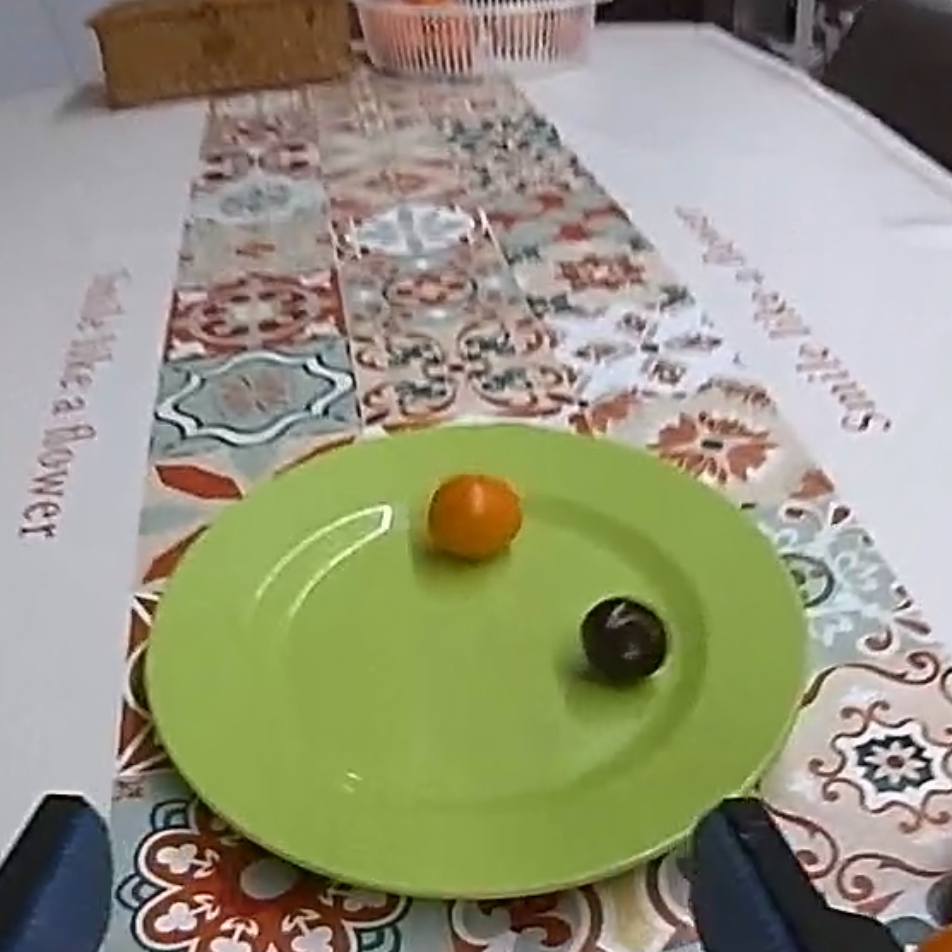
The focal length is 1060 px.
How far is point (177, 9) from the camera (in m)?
0.932
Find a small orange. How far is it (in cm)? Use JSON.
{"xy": [473, 516], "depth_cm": 38.4}
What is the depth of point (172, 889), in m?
0.298
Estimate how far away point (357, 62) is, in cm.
104.5
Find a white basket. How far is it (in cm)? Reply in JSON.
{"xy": [478, 16], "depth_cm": 92.9}
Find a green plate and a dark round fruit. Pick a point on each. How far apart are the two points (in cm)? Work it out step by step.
Green plate: pixel (346, 730), depth ≈ 33.5 cm
Dark round fruit: pixel (620, 637), depth ≈ 33.5 cm
Gap across the image ≈ 9.3 cm
Depth gap = 33.5 − 33.5 = 0.0 cm
Total distance = √(gap across the image² + depth gap²) = √(9.3² + 0.0²) = 9.3 cm
